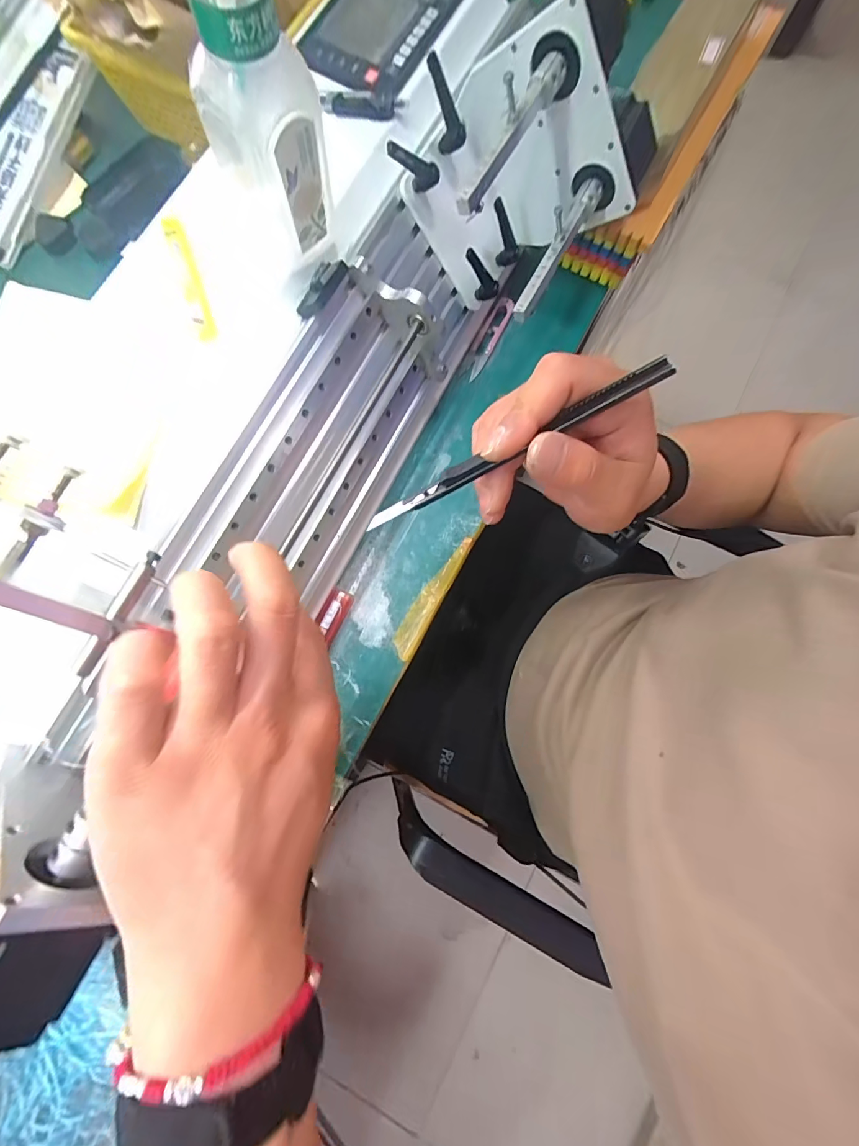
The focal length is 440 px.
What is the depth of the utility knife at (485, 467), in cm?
20.8
